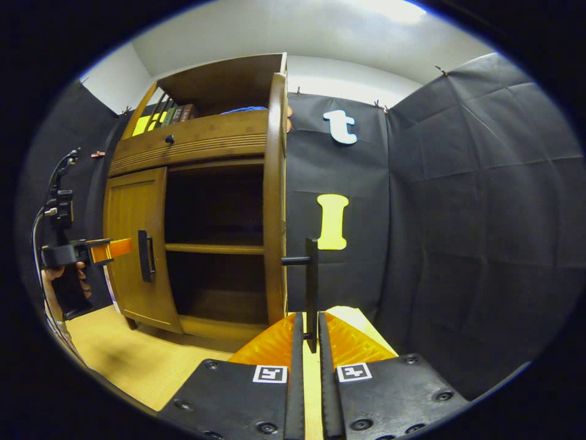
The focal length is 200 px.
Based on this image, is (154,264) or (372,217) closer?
(154,264)

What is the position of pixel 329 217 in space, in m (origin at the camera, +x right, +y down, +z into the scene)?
(0.195, -0.013, 1.017)

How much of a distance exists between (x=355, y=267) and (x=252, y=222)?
2.136 feet

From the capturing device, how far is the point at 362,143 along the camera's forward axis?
1045mm

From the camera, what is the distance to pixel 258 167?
1.495ft

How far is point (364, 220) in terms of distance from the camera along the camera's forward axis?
1.03m

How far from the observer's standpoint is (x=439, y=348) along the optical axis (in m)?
0.49

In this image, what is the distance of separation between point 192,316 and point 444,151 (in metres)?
1.25

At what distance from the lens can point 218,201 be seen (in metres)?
0.74

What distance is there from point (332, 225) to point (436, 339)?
0.86 meters

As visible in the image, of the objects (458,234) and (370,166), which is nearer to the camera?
(458,234)

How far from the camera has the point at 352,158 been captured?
3.392ft

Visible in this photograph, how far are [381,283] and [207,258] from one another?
975 millimetres

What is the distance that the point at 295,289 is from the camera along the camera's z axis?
0.96 m

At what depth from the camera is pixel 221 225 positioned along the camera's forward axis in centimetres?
74.1

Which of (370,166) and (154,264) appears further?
(370,166)

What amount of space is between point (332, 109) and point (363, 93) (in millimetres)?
416

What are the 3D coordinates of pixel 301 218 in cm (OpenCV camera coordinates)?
(4.2, -0.9, 100.8)

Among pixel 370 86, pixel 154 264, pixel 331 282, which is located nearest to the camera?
pixel 154 264

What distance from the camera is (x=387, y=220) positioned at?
1.04m

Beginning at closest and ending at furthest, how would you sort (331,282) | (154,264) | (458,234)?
1. (154,264)
2. (458,234)
3. (331,282)

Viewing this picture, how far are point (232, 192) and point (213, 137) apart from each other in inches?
13.62

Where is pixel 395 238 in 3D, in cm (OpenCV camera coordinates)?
(56.8, 11.6, 97.8)
